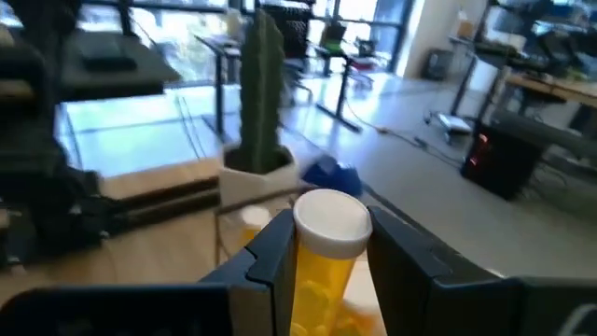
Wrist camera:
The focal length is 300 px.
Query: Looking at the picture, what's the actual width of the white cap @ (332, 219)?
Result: Approx. 2.3 centimeters
